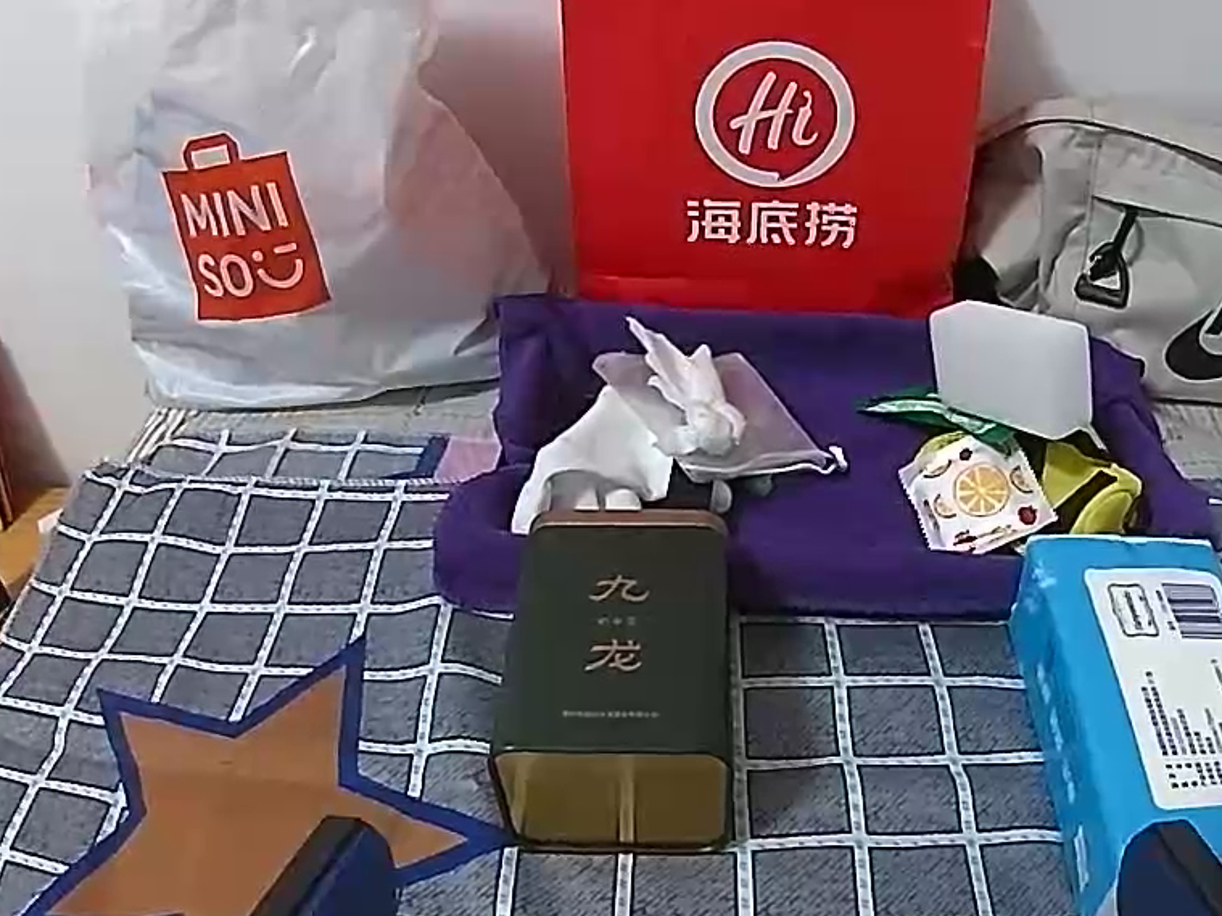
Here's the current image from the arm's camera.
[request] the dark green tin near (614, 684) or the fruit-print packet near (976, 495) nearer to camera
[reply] dark green tin
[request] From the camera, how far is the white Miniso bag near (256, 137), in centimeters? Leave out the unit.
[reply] 39.8
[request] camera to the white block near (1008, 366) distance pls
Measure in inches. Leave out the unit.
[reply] 17.7
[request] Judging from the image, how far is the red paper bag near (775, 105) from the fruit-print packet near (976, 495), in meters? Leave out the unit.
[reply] 0.234
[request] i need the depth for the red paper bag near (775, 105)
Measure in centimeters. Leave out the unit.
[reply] 49.1
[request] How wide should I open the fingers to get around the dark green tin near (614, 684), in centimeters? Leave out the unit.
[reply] 7.9
